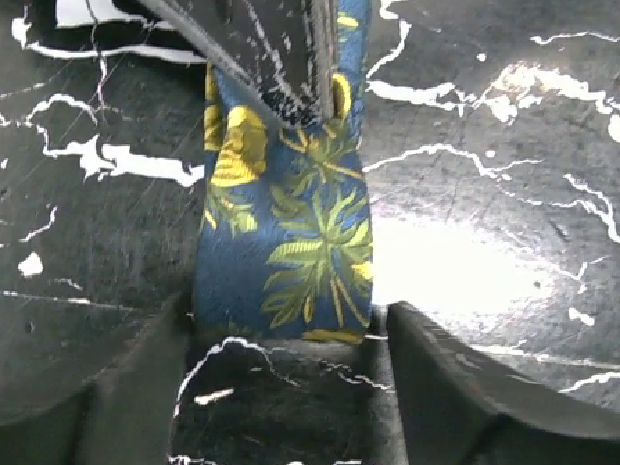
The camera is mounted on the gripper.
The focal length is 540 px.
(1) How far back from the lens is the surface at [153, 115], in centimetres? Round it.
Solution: 16
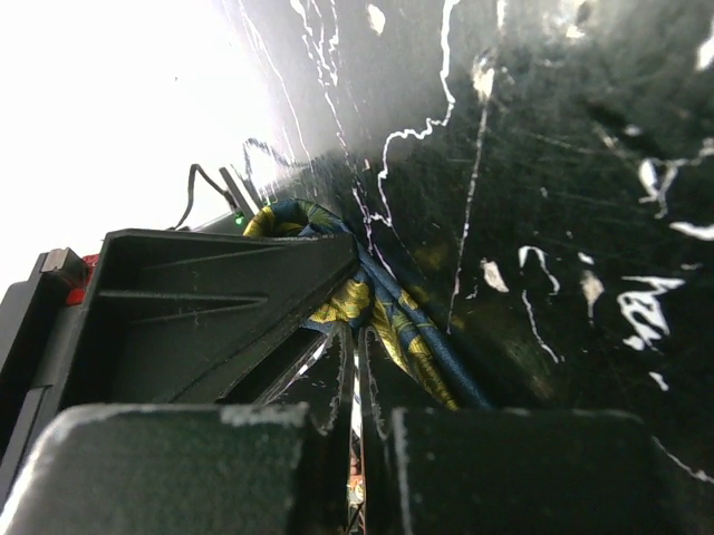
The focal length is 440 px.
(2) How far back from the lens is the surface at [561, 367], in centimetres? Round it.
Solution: 7
